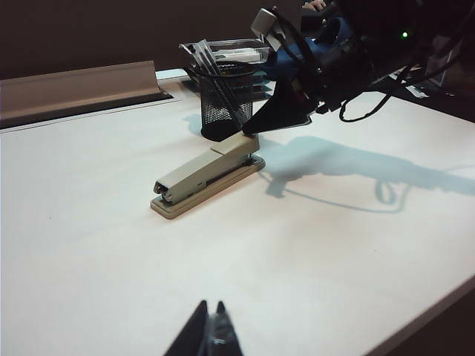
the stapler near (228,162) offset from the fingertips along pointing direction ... 29.3 cm
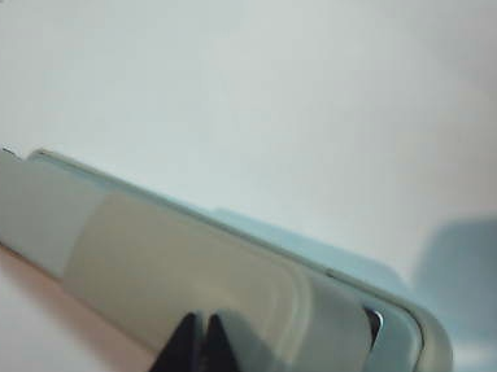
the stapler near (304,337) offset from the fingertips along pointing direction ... 0.7 cm
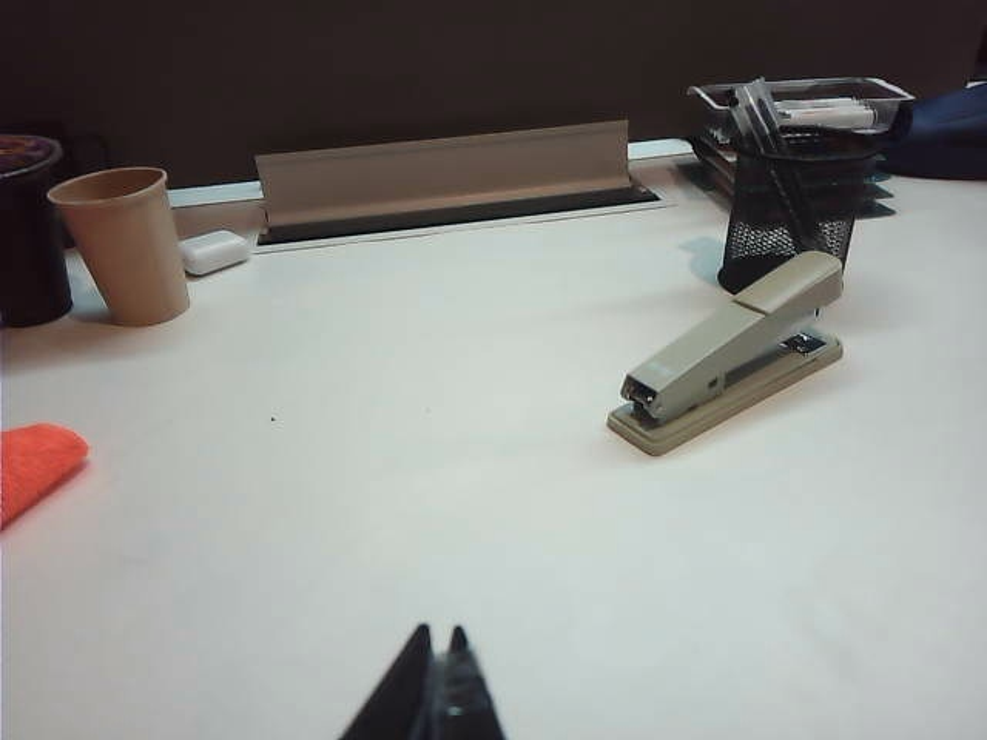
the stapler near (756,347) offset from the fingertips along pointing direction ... 26.4 cm
